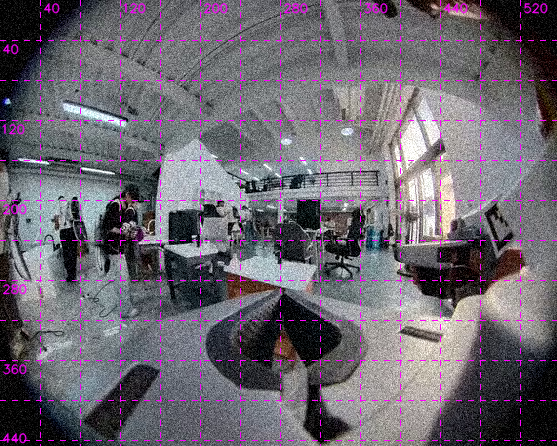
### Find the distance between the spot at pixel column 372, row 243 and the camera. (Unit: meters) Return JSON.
{"result_m": 4.39}

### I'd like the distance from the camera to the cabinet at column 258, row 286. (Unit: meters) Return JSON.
{"result_m": 0.81}

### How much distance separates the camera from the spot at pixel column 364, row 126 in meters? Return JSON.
{"result_m": 4.12}

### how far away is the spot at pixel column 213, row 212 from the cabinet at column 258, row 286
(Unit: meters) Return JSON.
{"result_m": 1.99}

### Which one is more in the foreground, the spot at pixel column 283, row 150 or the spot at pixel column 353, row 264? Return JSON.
{"result": "spot at pixel column 353, row 264"}

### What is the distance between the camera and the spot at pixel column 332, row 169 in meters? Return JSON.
{"result_m": 6.31}

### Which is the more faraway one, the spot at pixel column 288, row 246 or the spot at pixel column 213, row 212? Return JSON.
{"result": "spot at pixel column 213, row 212"}

